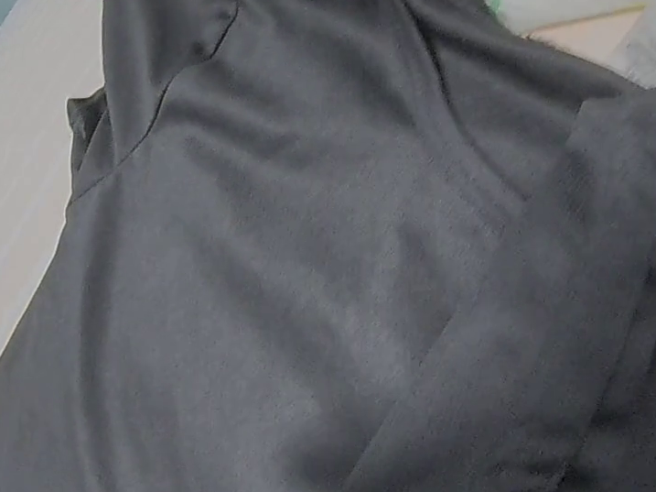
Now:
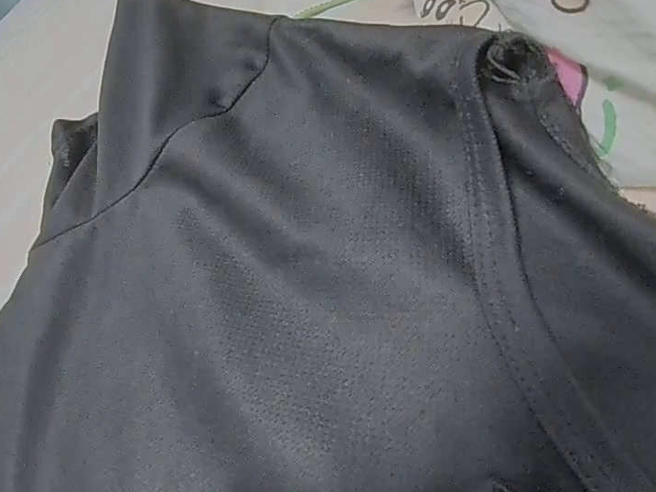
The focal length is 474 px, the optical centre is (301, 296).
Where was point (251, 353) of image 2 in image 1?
[257, 225]
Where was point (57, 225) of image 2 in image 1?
[85, 182]
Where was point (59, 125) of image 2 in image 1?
[72, 104]
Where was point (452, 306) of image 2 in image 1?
[400, 147]
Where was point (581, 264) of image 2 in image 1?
[494, 92]
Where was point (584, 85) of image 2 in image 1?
out of view
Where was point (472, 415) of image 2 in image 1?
[425, 219]
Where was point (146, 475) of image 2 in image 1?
[189, 344]
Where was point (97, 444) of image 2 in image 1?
[147, 336]
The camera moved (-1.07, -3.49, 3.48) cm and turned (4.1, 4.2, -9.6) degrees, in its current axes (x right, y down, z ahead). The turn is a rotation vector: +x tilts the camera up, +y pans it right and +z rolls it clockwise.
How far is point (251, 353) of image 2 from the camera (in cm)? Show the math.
Match in image 1: (257, 225)
Lens distortion: small
With the camera's turn undone = (257, 225) rotated by (-4.1, -4.2, 9.6) degrees = (232, 250)
Parallax in y = 250 - 353 = -103 px
Pixels from centre = 250 - 296 = -46 px
Depth = (focal length · move down - pixels from centre · move ahead) / parallax = (474 · (-3.49) - (-46) · 3.48) / (-103) = (-1654.26 - (-160.08)) / (-103) = -1494.18 / (-103) = 14.5 cm
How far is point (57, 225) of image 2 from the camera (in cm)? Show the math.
Match in image 1: (85, 182)
Lens distortion: too large to triangulate
Depth ≈ 22.5 cm
